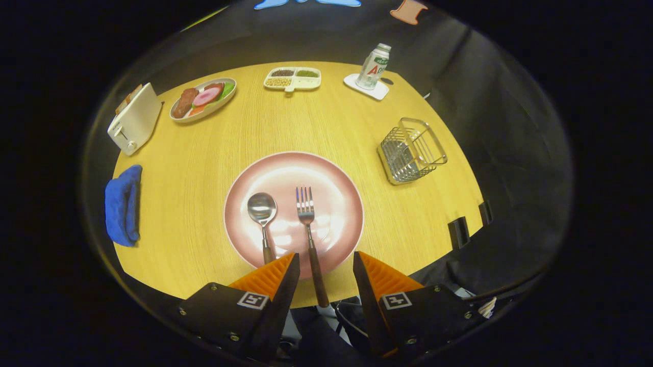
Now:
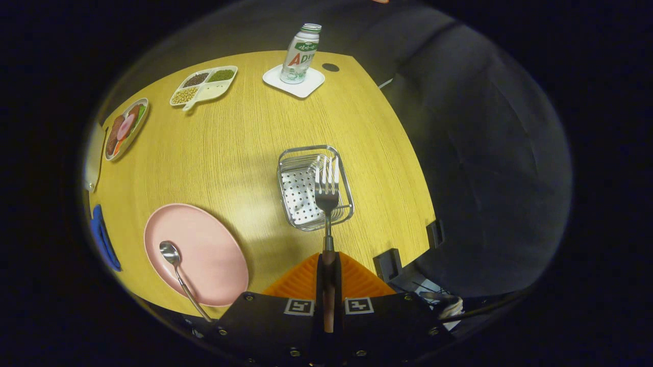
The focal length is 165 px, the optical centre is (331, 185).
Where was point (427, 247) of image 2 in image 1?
[481, 223]
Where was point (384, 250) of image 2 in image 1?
[454, 218]
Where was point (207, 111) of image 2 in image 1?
[306, 97]
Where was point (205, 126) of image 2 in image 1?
[306, 106]
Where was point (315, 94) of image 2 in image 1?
[385, 98]
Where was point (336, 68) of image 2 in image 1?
[391, 82]
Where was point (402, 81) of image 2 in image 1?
[438, 94]
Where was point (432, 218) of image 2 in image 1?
[481, 200]
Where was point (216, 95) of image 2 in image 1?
[311, 86]
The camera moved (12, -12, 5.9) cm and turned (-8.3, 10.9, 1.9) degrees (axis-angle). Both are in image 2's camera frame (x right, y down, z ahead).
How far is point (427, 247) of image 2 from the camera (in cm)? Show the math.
In image 1: (481, 223)
Lens distortion: too large to triangulate
Depth by eye ≈ 35.2 cm
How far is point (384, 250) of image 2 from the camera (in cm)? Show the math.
In image 1: (454, 218)
Lens distortion: too large to triangulate
Depth by eye ≈ 30.1 cm
